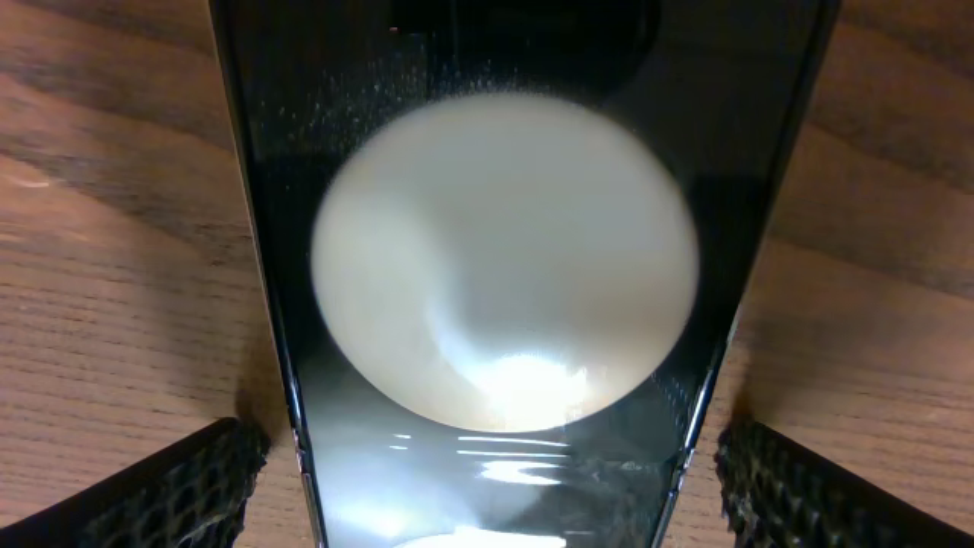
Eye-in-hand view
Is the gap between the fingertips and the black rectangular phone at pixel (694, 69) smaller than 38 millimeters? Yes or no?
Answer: No.
